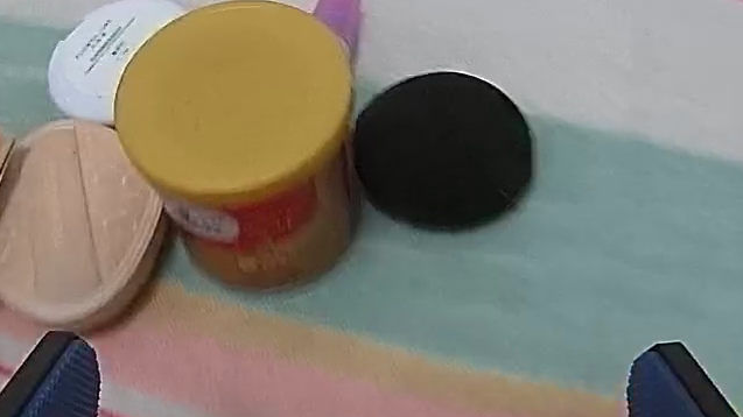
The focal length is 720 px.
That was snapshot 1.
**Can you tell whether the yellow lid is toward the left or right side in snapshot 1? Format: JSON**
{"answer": "left"}

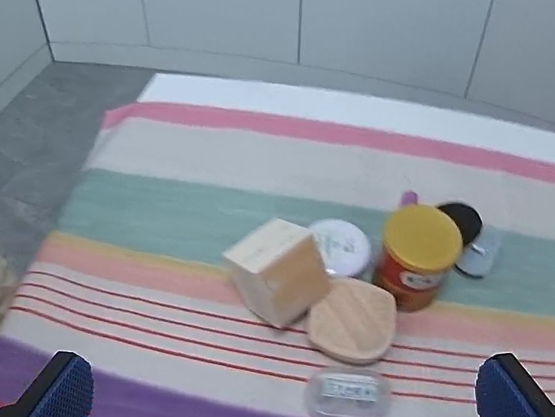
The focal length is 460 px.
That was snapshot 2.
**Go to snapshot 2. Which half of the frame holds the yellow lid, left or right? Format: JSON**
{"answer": "right"}

